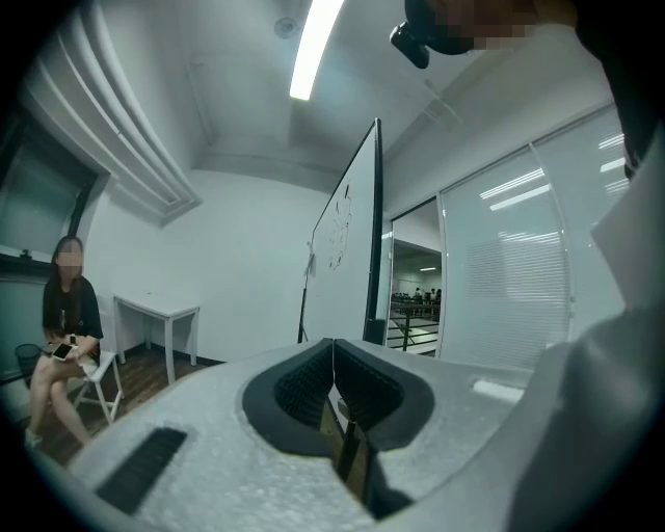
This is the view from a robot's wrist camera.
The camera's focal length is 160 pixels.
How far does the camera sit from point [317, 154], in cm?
Roughly 235.4 cm.
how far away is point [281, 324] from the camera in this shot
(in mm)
I'd say 1806 mm.
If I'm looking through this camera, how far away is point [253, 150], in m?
Roughly 2.022 m from the viewpoint.
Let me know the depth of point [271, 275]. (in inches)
Depth: 72.6 in.
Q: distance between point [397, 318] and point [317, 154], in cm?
Roughly 300.3 cm.
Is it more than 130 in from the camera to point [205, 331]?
no
